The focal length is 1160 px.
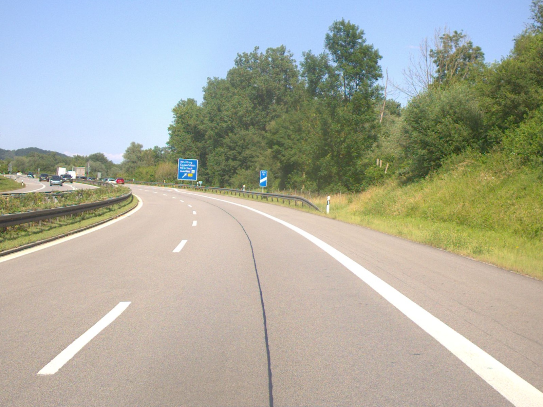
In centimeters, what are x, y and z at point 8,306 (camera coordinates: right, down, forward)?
(-333, 129, 1473)

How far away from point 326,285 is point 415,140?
48.0m

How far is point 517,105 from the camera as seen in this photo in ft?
182

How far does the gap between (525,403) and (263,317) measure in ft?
18.1

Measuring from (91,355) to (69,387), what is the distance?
1618mm

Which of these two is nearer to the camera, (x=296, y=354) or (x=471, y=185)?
(x=296, y=354)

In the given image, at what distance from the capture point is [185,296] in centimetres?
1596

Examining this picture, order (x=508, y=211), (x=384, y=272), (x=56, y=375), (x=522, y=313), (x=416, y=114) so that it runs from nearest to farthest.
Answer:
(x=56, y=375), (x=522, y=313), (x=384, y=272), (x=508, y=211), (x=416, y=114)

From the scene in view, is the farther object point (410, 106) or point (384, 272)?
point (410, 106)

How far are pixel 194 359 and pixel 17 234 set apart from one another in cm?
2037

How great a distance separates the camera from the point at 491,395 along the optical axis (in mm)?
8421

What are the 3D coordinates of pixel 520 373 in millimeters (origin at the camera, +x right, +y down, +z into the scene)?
(2023, 1372, 9421)

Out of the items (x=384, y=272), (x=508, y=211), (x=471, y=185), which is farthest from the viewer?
(x=471, y=185)

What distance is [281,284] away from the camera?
17.9 metres

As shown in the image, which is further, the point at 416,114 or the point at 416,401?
the point at 416,114

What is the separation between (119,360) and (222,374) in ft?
3.93

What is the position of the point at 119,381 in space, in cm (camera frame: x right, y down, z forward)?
(-118, 138, 905)

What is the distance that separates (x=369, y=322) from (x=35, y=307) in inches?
172

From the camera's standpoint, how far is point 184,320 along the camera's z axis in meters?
13.3

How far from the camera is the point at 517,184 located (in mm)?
44552

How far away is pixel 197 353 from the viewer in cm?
1065

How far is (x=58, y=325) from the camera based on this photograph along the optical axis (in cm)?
1278

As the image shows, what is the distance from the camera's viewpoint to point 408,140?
214 feet
